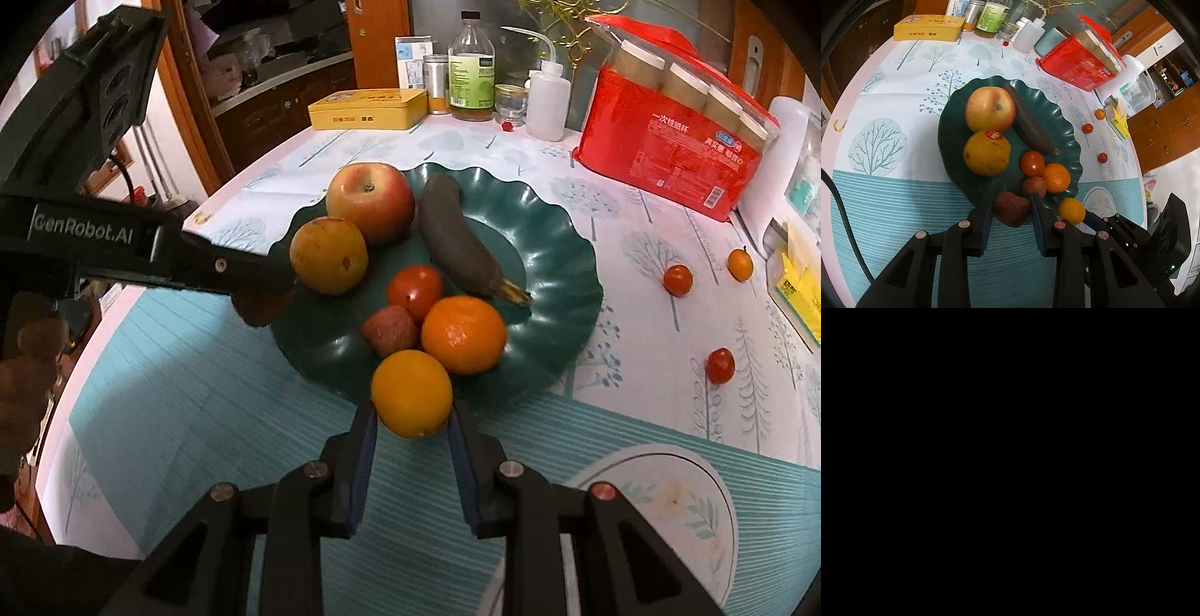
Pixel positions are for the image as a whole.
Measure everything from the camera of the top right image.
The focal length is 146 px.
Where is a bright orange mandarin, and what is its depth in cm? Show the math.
Position in the image: (1056, 178)
Edge pixels: (1051, 163), (1062, 192)
Size in the image = √((1062 - 1051)² + (192 - 163)²) = 31 px
Actual size ≈ 4.4 cm
Distance = focal length × actual size / size in the image = 146 × 4.4 / 31 = 20.7 cm
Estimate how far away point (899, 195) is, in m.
0.130
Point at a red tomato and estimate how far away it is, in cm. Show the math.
Position in the image: (1031, 163)
Edge pixels: (1032, 150), (1032, 176)
Size in the image = 176 - 150 = 26 px
Actual size ≈ 3.5 cm
Distance = focal length × actual size / size in the image = 146 × 3.5 / 26 = 19.7 cm
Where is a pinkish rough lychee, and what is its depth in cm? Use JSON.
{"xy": [1034, 186], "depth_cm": 17.6}
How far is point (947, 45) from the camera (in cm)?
24.0
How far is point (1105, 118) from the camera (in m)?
0.475
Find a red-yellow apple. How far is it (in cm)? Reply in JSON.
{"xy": [990, 109], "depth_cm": 15.6}
